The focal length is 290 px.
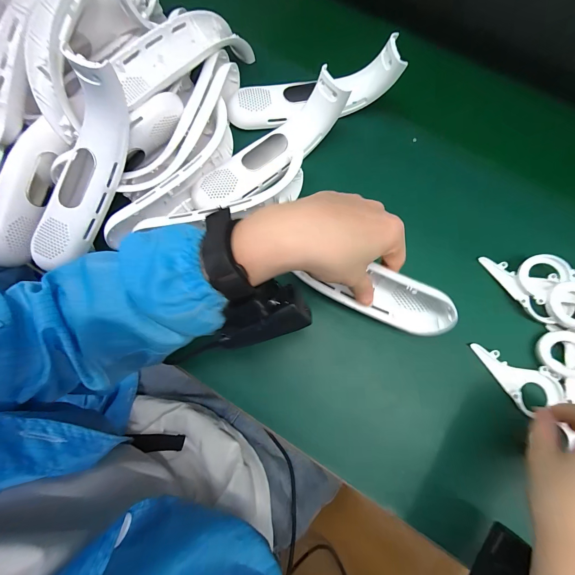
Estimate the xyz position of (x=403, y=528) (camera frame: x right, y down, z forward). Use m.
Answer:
(0.189, 0.392, 0.474)

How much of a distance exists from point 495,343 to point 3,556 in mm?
404

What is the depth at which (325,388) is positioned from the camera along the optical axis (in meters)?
0.302

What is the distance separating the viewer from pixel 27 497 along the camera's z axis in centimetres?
20.3

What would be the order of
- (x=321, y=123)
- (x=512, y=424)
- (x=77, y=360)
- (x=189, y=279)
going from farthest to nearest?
(x=321, y=123)
(x=512, y=424)
(x=77, y=360)
(x=189, y=279)

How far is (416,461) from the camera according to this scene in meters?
0.283

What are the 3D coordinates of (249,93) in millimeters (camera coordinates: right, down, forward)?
(-46, -233, 352)

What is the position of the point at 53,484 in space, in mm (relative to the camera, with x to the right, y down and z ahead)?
(-176, 149, 221)

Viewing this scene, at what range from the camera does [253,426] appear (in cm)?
44.4

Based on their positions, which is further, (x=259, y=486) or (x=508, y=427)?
(x=259, y=486)

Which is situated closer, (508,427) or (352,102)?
(508,427)

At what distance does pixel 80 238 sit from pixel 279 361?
0.237 m

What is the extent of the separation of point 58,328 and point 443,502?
36.3cm

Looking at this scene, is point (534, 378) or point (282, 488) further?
point (282, 488)

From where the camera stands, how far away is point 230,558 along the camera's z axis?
9.47 inches

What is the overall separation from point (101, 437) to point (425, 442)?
0.970ft

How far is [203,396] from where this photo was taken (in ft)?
1.503

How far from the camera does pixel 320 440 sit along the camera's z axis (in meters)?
0.287

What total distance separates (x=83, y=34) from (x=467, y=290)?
50.9cm

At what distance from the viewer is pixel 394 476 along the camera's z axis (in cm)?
27.8

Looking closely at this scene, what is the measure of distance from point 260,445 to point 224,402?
0.083 meters

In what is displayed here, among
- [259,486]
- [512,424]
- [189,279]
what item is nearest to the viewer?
[189,279]

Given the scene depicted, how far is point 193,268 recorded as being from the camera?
204mm
